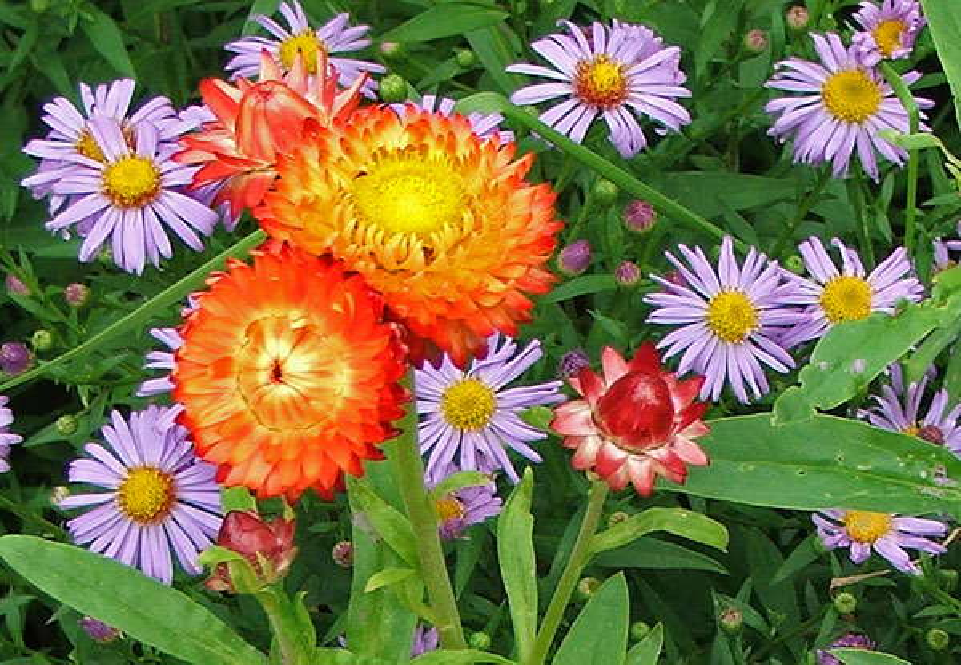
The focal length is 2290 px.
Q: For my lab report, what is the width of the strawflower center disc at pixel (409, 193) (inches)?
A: 0.7
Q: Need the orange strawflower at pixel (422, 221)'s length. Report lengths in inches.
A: 1.9
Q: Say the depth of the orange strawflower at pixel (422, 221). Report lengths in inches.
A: 14.9
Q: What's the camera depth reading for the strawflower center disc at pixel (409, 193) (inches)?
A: 14.9
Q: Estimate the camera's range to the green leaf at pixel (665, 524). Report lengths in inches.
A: 16.2
